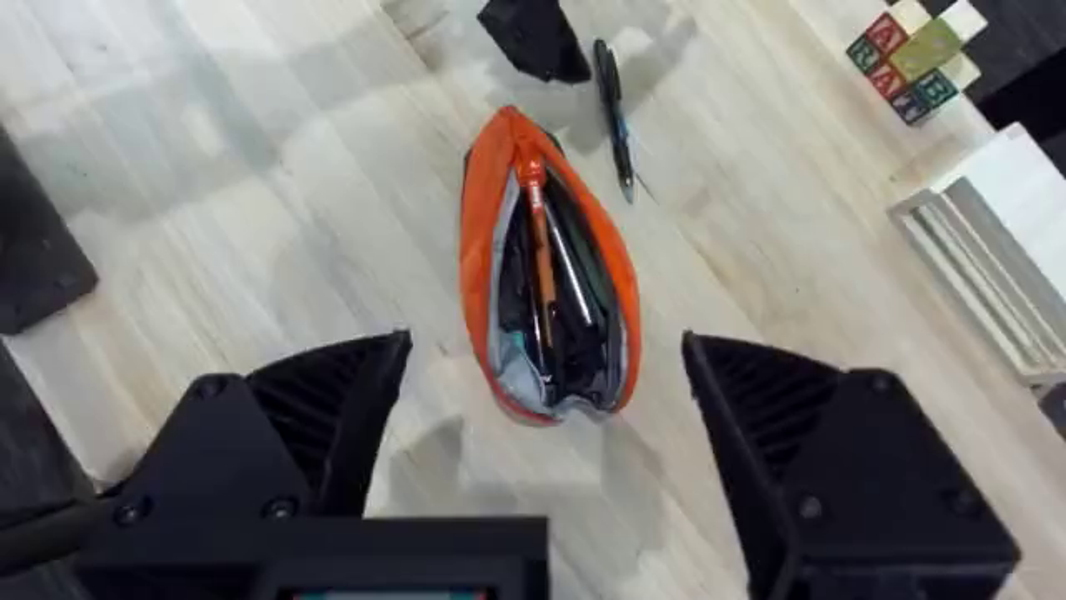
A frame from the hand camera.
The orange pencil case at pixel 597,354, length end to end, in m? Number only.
0.205
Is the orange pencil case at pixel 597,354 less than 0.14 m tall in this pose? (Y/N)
Y.
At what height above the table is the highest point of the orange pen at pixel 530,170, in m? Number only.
0.101
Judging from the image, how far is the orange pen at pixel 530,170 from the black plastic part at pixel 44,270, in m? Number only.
0.343
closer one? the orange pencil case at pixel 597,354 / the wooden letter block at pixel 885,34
orange pencil case
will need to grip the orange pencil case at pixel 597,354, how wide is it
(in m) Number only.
0.111
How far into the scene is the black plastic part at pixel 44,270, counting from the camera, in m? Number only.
0.419
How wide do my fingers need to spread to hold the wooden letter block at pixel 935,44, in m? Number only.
0.033
